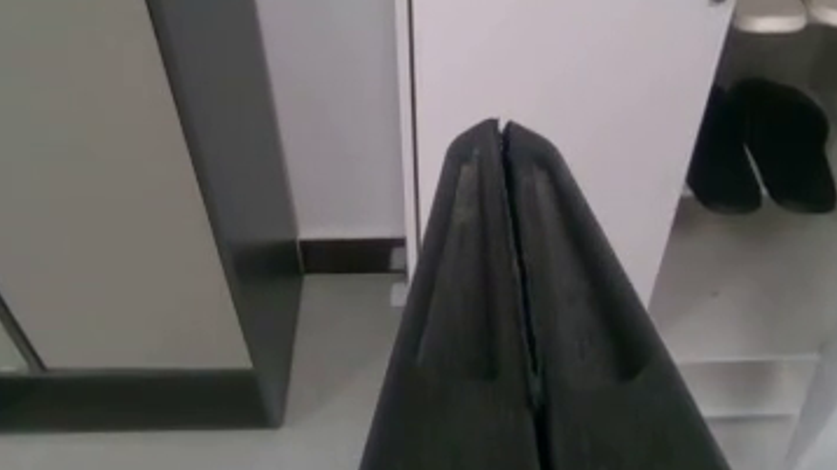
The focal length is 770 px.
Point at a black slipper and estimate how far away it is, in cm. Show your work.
Position in the image: (786, 127)
Edges: (751, 157), (827, 134)
Apparent size = √((827 − 751)² + (157 − 134)²) = 79 px
Real size ≈ 8.3 cm
Depth = focal length × real size / apparent size = 770 × 8.3 / 79 = 80.9 cm
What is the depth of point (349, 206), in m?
1.06
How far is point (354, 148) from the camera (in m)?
0.99
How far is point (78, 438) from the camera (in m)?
0.95
